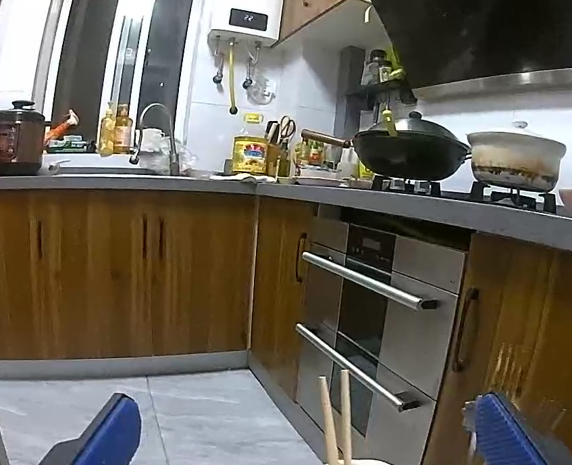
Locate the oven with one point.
column 370, row 332
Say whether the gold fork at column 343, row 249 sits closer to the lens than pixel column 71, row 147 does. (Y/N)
I can't see the gold fork here.
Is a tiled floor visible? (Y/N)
Y
